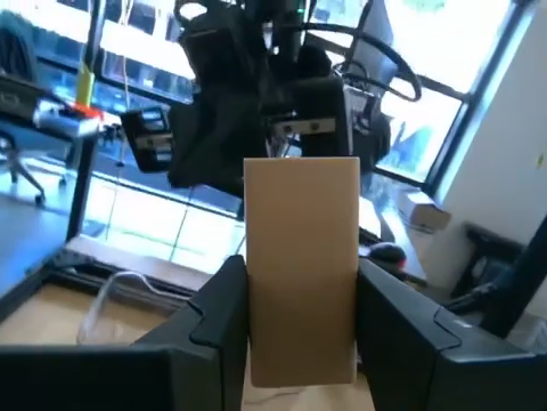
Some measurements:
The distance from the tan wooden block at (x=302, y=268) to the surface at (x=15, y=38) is 3.17 m.
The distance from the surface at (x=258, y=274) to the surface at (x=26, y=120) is 1.95 m.
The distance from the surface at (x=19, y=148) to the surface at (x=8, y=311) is 2.50 m.
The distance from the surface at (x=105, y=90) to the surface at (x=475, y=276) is 3.65 m.
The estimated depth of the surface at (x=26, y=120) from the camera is 1.64 m.
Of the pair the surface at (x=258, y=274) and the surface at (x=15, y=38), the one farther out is the surface at (x=15, y=38).
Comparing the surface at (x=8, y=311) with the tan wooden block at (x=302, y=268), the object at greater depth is the surface at (x=8, y=311).
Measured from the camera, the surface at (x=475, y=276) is 3.33 m away.
